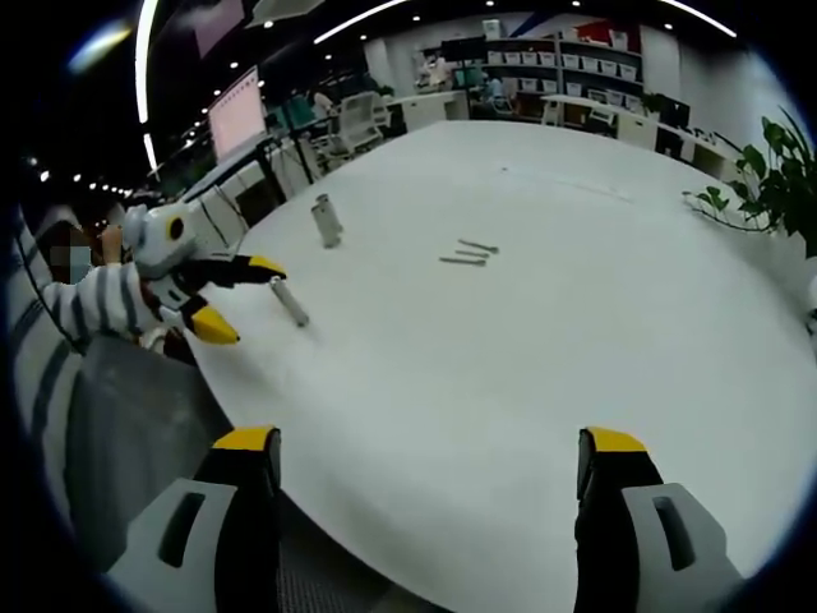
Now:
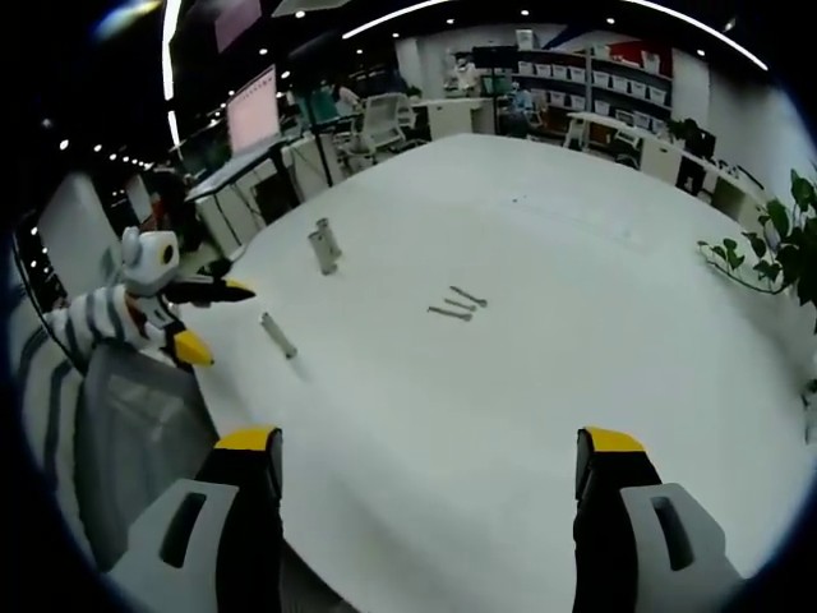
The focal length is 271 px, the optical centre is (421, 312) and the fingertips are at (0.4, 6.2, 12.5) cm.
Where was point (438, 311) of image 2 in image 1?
[450, 261]
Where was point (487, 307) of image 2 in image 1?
[498, 253]
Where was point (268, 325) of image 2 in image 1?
[280, 291]
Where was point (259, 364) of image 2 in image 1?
[269, 337]
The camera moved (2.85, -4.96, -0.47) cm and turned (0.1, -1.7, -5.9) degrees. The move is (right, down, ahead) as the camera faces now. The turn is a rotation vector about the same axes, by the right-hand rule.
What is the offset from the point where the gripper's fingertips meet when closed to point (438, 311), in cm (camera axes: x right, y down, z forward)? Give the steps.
Match in image 1: (450, 261)
Lens distortion: small
Without the rotation = (450, 261) rotated by (-0.1, 1.7, 5.9) degrees = (463, 265)
Parallax in y = 265 - 311 = -46 px
Pixels from centre = 265 - 312 = -47 px
Depth = (focal length · move down - pixels from centre · move ahead) / parallax = (271 · (-4.96) - (-47) · (-0.47)) / (-46) = (-1344.16 - 22.09) / (-46) = -1366.25 / (-46) = 29.7 cm
Right of the camera = (x - centre x) · depth / focal length = (438 - 421) · 29.7 / 271 = 1.9 cm
Down from the camera = (y - centre y) · depth / focal length = (311 - 312) · 29.7 / 271 = -0.1 cm
From the fingertips = (right, down, depth) - fingertips = (1.9, -0.1, 29.7) - (0.4, 6.2, 12.5) = (1.5, -6.3, 17.2) cm
Between the fingers? no
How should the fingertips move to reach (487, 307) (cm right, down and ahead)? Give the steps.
Match in image 1: (498, 253)
Lens distortion: small
Without the rotation = (498, 253) rotated by (-0.1, 1.7, 5.9) degrees = (512, 262)
Parallax in y = 262 - 307 = -45 px
Pixels from centre = 262 - 312 = -50 px
Depth = (focal length · move down - pixels from centre · move ahead) / parallax = (271 · (-4.96) - (-50) · (-0.47)) / (-45) = (-1344.16 - 23.5) / (-45) = -1367.66 / (-45) = 30.4 cm
Right of the camera ≈ 7.5 cm
Down from the camera ≈ -0.6 cm
From the fingertips = (right, down, depth) - fingertips = (7.5, -0.6, 30.4) - (0.4, 6.2, 12.5) = (7.1, -6.8, 17.9) cm
Between the fingers? no
